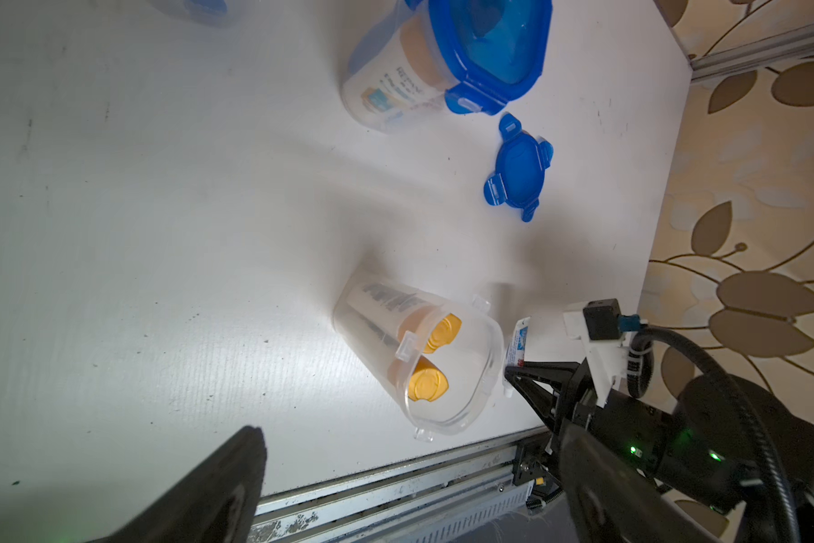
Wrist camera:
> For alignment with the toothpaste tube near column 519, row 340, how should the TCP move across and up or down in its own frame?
right by 15.1cm; down by 18.6cm
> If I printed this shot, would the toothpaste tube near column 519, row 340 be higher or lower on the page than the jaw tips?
higher
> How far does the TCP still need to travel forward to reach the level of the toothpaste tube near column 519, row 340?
27.6cm
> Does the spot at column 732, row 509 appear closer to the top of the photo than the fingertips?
no
